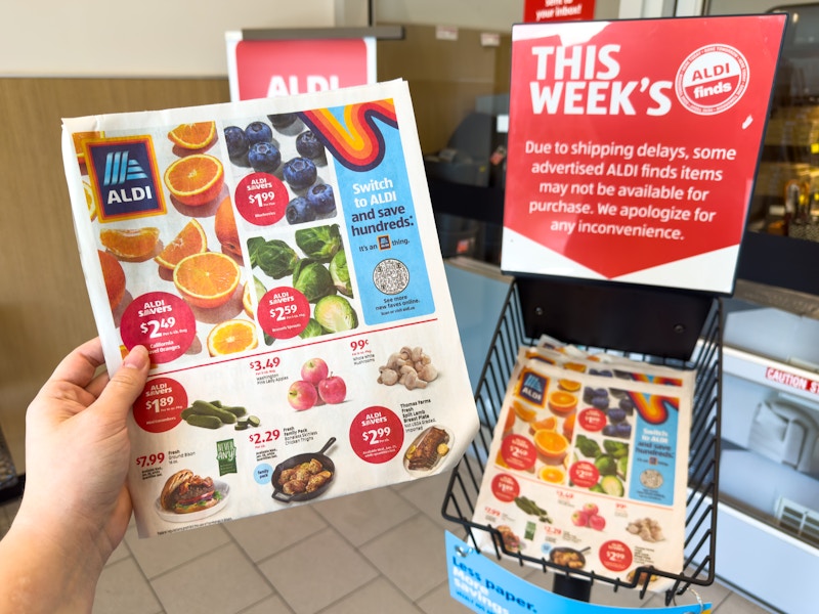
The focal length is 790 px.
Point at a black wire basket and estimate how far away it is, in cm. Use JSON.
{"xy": [632, 340], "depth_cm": 106.0}
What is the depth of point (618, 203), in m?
0.973
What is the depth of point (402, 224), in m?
0.882
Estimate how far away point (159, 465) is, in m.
0.857
